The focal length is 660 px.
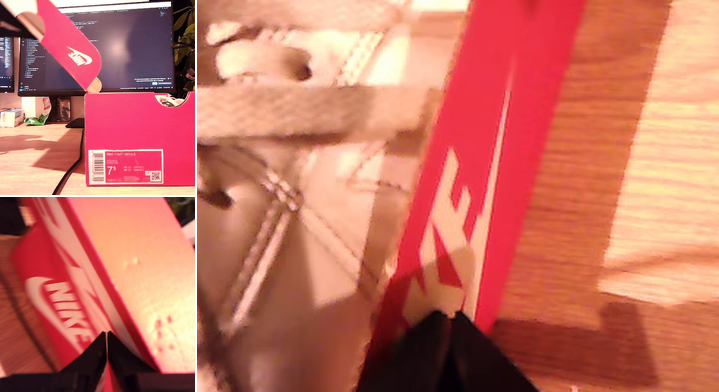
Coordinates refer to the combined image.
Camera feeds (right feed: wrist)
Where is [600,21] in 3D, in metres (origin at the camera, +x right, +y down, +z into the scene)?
(0.042, -0.052, 0.198)

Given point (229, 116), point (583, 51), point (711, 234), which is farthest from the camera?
point (583, 51)

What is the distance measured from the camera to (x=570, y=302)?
181mm

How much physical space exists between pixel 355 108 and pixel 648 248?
85mm

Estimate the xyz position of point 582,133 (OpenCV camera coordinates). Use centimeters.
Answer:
(3.6, -1.8, 19.1)

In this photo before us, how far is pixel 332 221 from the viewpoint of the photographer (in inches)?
6.21

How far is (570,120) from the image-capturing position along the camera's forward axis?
0.193 metres

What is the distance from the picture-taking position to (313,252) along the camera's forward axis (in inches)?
6.07

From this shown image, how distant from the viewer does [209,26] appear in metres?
0.189

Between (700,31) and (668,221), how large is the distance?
0.055m

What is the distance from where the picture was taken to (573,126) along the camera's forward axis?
193 millimetres

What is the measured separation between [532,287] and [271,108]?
0.085m

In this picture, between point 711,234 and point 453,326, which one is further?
point 711,234

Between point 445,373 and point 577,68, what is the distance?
0.116 m

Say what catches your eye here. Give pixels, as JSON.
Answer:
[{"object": "thin red cardboard wall", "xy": [525, 55]}]

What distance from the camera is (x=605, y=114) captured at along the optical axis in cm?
19.1

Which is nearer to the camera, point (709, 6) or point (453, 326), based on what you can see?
point (453, 326)

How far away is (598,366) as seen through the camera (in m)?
0.175
